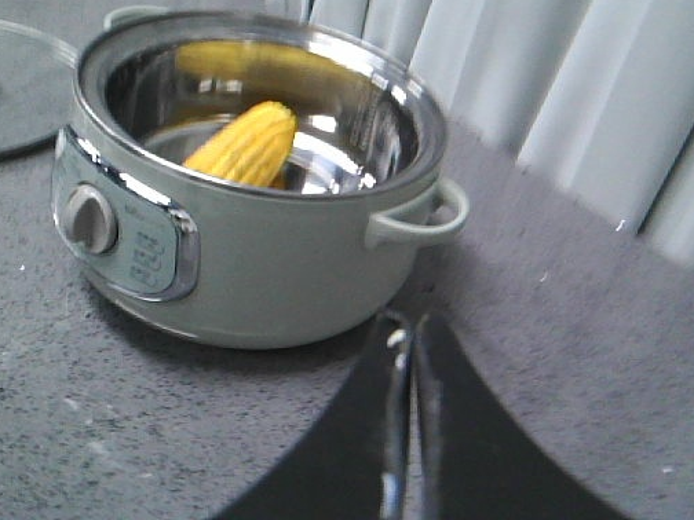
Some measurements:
The real-world width of the pot is close to 23.4 cm.
The range from the camera to the pot is 37.3 cm.
From the pot at pixel (288, 259) to the cob at pixel (247, 145) it is 11.2 cm.
